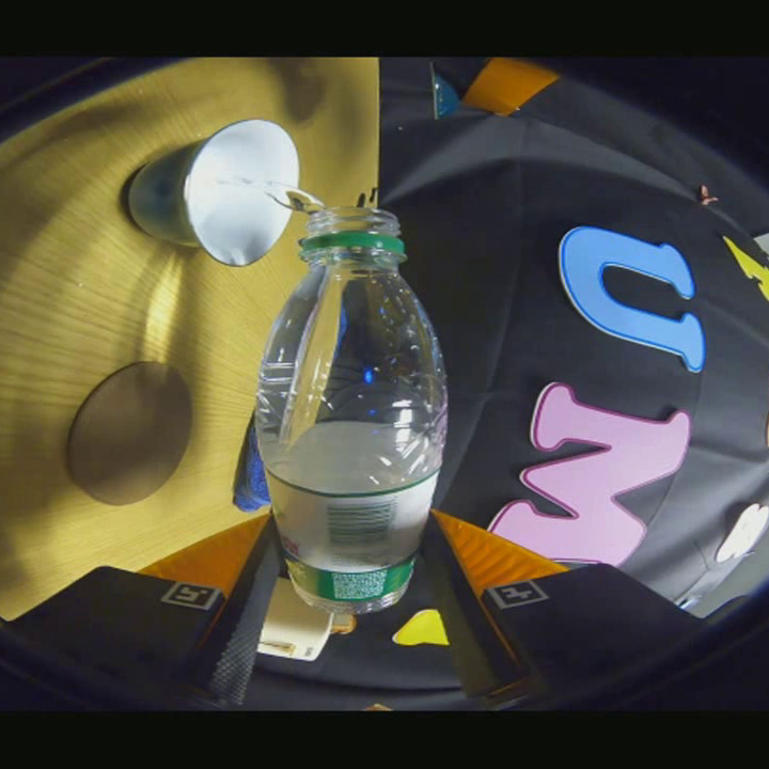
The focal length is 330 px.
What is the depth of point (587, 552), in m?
0.348
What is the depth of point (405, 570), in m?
0.126
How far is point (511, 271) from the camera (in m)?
0.455
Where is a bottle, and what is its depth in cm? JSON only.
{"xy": [351, 407], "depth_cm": 9.2}
